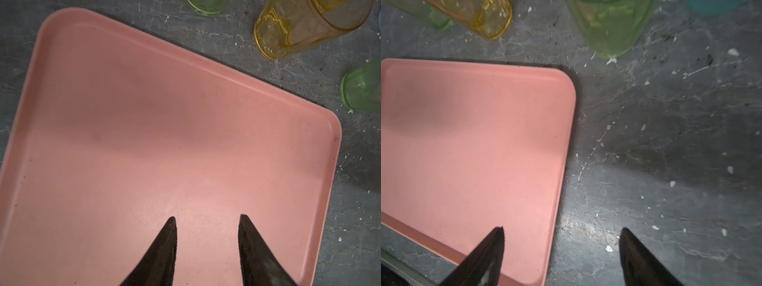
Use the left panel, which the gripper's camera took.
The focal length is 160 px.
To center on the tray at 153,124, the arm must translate left.
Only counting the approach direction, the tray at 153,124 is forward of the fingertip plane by 109 mm.
